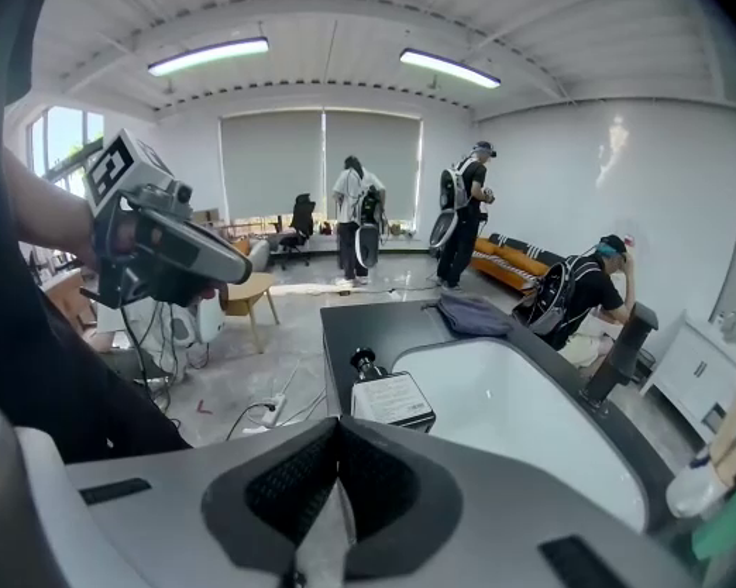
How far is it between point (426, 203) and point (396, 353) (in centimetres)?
399.6

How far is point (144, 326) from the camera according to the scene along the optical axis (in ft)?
2.388

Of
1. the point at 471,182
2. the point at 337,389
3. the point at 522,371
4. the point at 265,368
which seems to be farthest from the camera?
the point at 471,182

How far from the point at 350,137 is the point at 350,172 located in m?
1.594

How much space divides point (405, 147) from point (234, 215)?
10.323ft

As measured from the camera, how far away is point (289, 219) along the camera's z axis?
10.989 feet

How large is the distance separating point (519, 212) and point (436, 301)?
137.05 inches

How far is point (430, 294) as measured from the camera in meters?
2.490

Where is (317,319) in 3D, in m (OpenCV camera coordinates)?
(-0.436, 0.221, 1.811)

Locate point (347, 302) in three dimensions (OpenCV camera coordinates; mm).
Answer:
(-208, 86, 2162)

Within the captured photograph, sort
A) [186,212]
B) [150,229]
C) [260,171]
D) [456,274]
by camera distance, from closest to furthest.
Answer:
[150,229], [186,212], [456,274], [260,171]

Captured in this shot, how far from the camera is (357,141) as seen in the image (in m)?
3.196

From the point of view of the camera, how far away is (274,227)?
3260 millimetres

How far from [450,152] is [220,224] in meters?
4.244

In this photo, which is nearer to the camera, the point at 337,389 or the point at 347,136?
the point at 337,389

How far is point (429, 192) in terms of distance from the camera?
147.17 inches

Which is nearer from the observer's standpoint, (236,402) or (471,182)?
(236,402)

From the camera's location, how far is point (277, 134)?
2826 millimetres

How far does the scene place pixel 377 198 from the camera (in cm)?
233.7

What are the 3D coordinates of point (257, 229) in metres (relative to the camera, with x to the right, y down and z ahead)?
(-1.806, -1.109, 3.192)

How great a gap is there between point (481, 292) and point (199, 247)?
298.2 centimetres

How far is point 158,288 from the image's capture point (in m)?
0.163

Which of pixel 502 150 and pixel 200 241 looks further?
pixel 502 150
